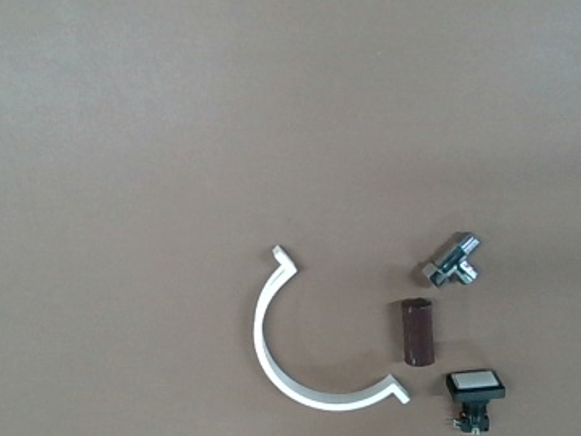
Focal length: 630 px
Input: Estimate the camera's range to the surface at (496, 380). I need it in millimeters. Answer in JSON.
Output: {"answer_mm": 605}
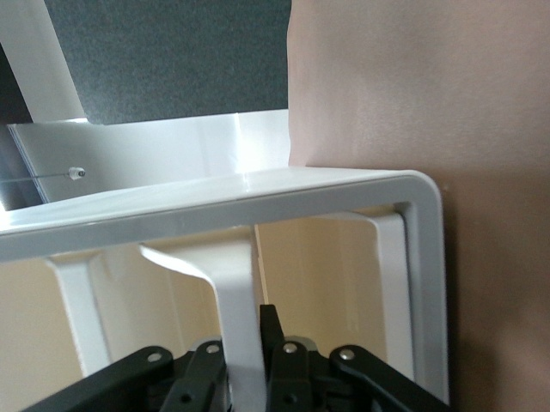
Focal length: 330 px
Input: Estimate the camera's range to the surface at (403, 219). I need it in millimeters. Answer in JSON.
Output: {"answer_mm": 146}
